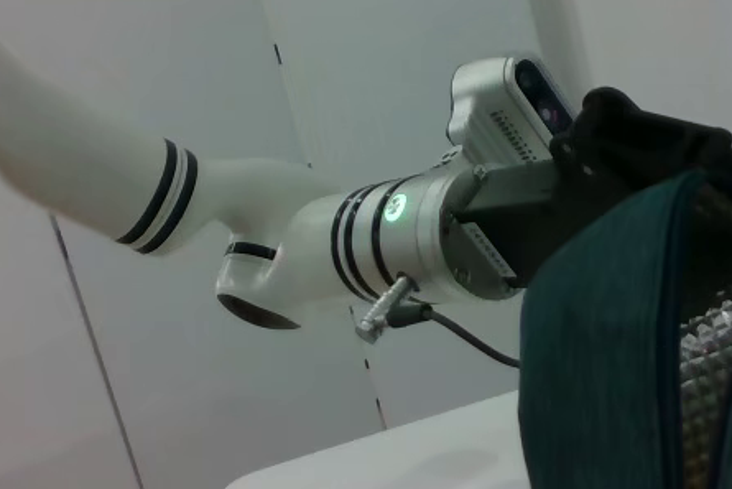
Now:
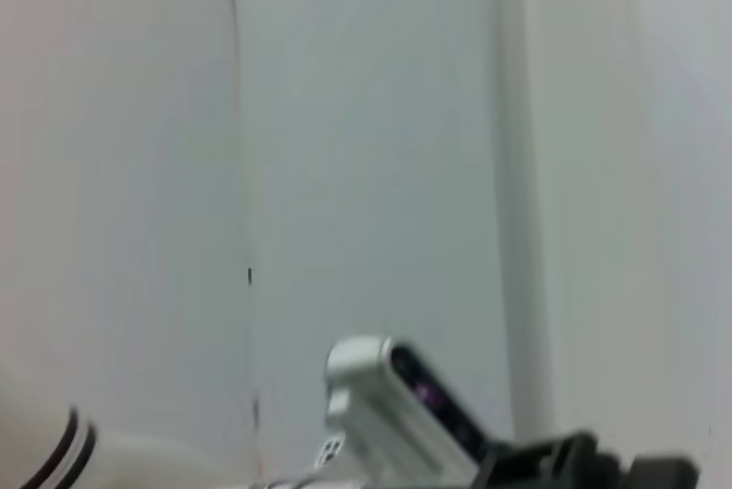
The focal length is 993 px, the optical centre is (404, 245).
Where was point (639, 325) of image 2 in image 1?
[678, 12]
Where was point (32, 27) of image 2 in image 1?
out of view
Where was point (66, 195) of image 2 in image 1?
[83, 8]
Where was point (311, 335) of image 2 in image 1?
[354, 100]
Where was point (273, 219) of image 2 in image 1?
out of view
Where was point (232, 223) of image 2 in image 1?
[251, 3]
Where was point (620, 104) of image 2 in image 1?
out of view
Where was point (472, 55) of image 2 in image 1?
out of view
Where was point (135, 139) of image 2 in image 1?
out of view
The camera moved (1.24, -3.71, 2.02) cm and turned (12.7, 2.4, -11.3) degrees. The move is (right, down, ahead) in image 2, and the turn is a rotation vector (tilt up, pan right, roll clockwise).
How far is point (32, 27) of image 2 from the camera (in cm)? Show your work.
In image 1: out of view, so can't triangulate
Depth by eye: about 150.3 cm
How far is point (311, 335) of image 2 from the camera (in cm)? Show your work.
In image 1: (354, 100)
Lens distortion: small
Without the rotation = (354, 100) rotated by (-12.7, -2.4, 11.3) degrees = (321, 309)
Parallax in y = 309 - 335 = -26 px
Pixels from centre = 309 - 245 = 64 px
Depth = (focal length * move down - pixels from centre * move ahead) / parallax = (993 * (-3.71) - 64 * 2.02) / (-26) = (-3684.03 - 129.28) / (-26) = -3813.31 / (-26) = 146.7 cm
